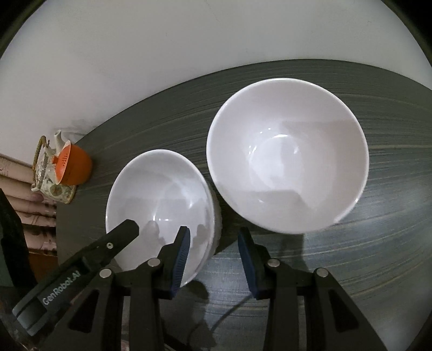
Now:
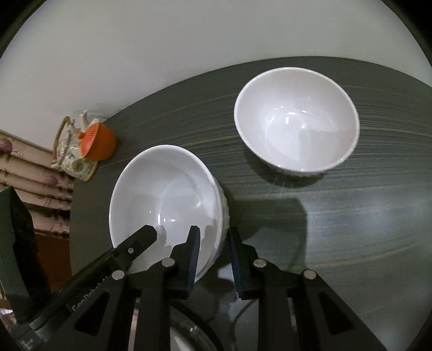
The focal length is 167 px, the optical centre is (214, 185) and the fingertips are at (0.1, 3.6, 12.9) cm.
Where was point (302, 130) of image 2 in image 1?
[293, 154]
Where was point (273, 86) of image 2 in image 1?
[259, 102]
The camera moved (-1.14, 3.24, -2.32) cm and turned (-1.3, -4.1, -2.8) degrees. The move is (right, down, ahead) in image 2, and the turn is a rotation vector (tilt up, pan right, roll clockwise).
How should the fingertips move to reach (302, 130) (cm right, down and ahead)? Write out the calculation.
In image 1: (293, 154)
Lens distortion: too large to triangulate
Estimated depth ≈ 16.0 cm
Right of the camera ≈ 9.8 cm
Down from the camera ≈ -6.1 cm
Offset = (right, down, depth) − fingertips = (9.8, -6.1, 16.0) − (0.1, 3.6, 12.9) = (9.7, -9.7, 3.1) cm
Between the fingers? no
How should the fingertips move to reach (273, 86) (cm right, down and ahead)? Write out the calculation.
In image 1: (259, 102)
Lens distortion: too large to triangulate
Estimated depth ≈ 14.0 cm
Right of the camera ≈ 6.0 cm
Down from the camera ≈ -10.0 cm
Offset = (right, down, depth) − fingertips = (6.0, -10.0, 14.0) − (0.1, 3.6, 12.9) = (5.9, -13.6, 1.1) cm
Between the fingers? no
